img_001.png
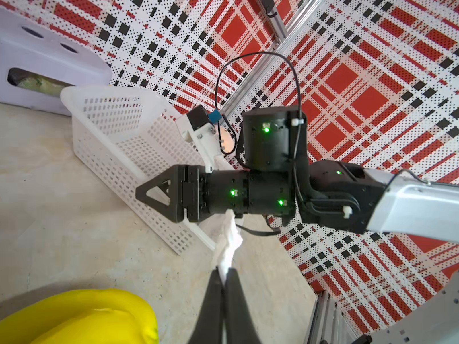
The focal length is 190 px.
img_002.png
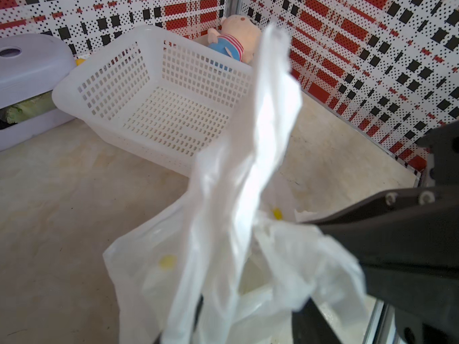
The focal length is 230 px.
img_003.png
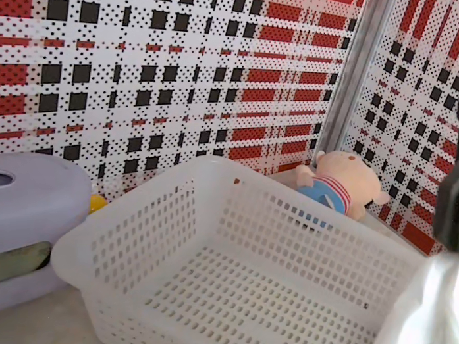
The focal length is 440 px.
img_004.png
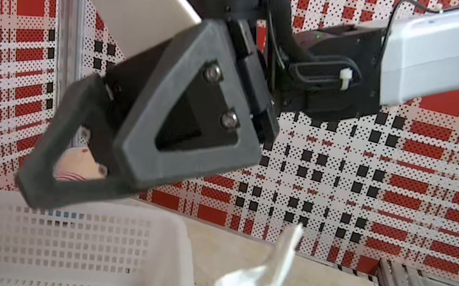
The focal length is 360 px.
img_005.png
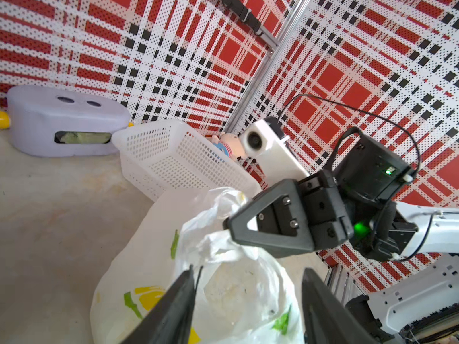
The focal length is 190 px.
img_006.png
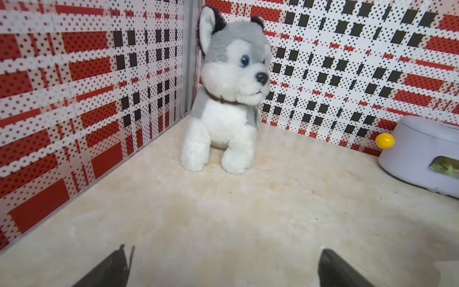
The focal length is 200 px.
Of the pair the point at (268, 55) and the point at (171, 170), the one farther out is the point at (171, 170).
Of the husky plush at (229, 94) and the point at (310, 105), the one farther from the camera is the point at (310, 105).
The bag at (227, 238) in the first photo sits 10 centimeters from the camera.
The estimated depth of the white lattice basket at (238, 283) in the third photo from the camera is 58 centimeters.
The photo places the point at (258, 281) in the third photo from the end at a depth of 11 centimeters.
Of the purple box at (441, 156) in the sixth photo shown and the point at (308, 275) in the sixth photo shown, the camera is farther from the purple box at (441, 156) in the sixth photo shown.
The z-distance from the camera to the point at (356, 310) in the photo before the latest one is 41 centimeters.
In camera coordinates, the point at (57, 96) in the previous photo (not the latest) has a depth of 43 centimeters.
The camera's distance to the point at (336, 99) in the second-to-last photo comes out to 68 centimeters.
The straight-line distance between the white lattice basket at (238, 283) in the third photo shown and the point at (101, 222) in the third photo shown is 19 centimeters.
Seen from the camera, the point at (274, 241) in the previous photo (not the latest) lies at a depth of 16 centimeters.
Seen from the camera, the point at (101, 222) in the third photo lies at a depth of 48 centimeters.
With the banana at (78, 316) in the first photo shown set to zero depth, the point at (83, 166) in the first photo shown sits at 17 centimeters.
